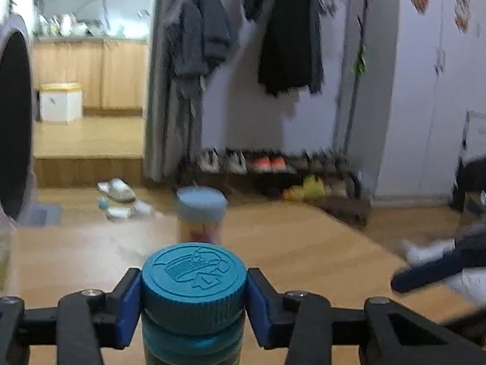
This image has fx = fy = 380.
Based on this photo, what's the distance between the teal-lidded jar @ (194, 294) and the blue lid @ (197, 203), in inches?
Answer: 9.5 inches
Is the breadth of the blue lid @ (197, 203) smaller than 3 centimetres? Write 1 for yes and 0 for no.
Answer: 0
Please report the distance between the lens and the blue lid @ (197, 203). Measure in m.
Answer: 0.372 metres
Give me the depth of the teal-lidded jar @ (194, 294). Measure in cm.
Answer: 13.2 centimetres
